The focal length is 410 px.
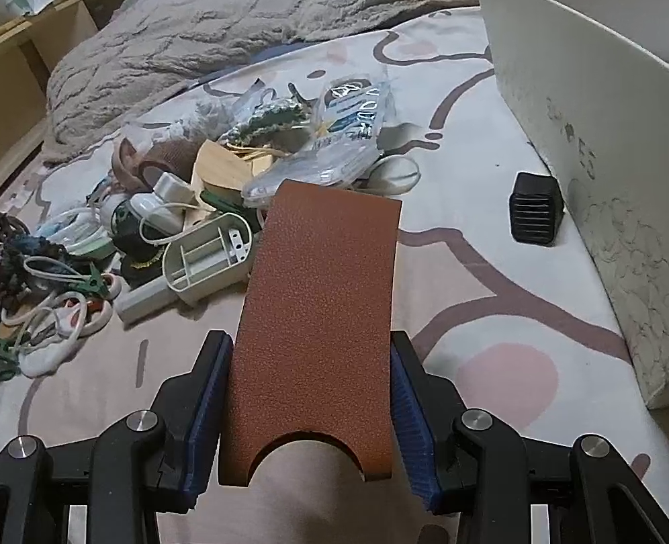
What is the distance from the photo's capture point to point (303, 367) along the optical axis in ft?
0.348

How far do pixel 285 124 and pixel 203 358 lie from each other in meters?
0.273

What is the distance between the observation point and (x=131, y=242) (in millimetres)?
266

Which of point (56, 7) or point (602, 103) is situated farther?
point (56, 7)

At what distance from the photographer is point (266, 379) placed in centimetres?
10.4

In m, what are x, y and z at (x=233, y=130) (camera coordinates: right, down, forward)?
(-0.080, -0.112, 0.310)

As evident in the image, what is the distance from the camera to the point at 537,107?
211mm

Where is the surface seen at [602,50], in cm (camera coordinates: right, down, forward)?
(9.2, -7.2, 10.4)

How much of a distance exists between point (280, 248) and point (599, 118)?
0.419 ft

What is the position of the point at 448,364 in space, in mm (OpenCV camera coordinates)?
(49, 40, 173)

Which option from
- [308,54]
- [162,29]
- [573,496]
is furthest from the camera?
[162,29]

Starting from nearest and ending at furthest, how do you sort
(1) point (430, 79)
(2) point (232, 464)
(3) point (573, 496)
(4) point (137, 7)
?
(3) point (573, 496), (2) point (232, 464), (1) point (430, 79), (4) point (137, 7)

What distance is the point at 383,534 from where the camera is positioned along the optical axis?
13.0 centimetres

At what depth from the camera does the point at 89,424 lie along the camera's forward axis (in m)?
0.202

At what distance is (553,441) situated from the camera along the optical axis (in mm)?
132

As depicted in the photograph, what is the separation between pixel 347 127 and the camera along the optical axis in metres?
0.289

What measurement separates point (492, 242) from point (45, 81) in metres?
1.348

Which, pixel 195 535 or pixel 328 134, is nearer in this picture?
pixel 195 535

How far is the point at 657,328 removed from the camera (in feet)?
0.367

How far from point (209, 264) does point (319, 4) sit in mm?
523

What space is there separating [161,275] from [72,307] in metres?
0.096

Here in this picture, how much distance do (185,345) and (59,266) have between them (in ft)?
0.512

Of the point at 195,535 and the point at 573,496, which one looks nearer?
the point at 573,496
